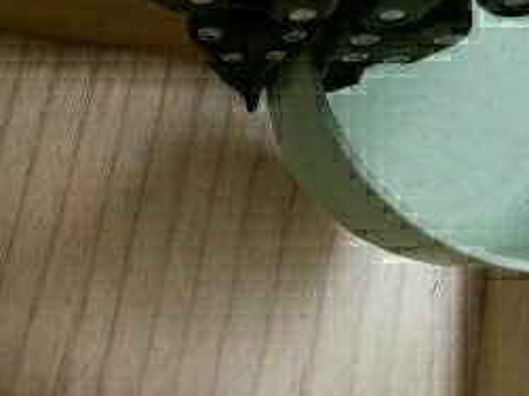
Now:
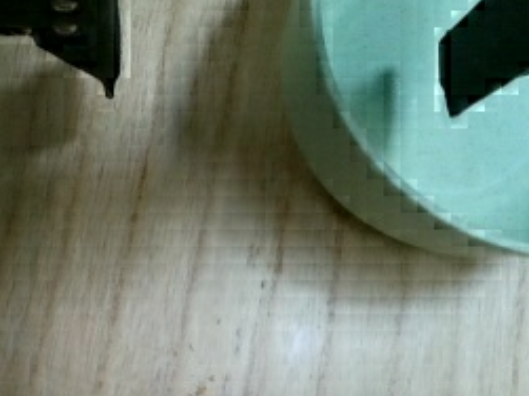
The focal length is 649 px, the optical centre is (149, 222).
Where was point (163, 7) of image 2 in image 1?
[26, 153]
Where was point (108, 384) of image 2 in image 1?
out of view
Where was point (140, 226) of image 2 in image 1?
[2, 282]
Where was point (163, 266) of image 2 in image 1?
[13, 306]
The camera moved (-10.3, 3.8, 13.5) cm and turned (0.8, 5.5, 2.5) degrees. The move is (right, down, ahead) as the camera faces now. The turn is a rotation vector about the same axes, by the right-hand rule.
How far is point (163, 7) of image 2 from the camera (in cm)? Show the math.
Match in image 1: (26, 153)
Lens distortion: small
Corrected for the turn = (26, 153) rotated by (-0.8, -5.5, -2.5) degrees = (-43, 168)
Disparity in x = -43 - 163 = -206 px
Pixels from centre = -43 - 149 = -192 px
Depth = (focal length · move right - pixels from centre · move ahead) / disparity = (649 · (-10.3) - (-192) · 13.5) / (-206) = (-6684.7 - (-2592)) / (-206) = -4092.7 / (-206) = 19.9 cm
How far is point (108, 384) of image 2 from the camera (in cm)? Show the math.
Match in image 1: out of view, so can't triangulate
Depth ≈ 18.5 cm
